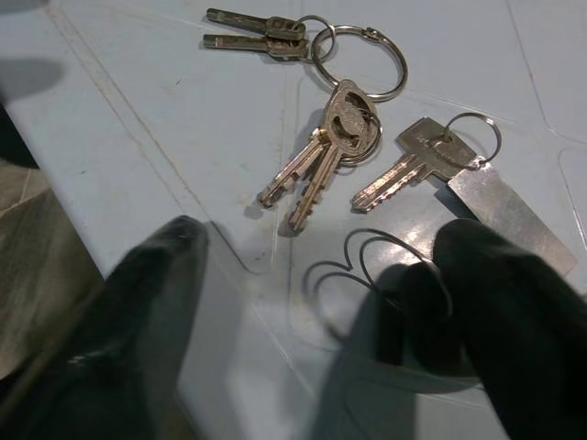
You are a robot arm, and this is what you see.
camera-to-single tagged key near (407, 170) distance - 0.130 meters
distance camera to the spot at (473, 155) - 0.136 meters
the spot at (380, 189) depth - 0.126 meters
which farther the keys near (320, 155) or the spot at (559, 27) - the spot at (559, 27)
range to the spot at (203, 56) - 0.140 meters
estimated depth of the spot at (473, 230) - 0.093 meters
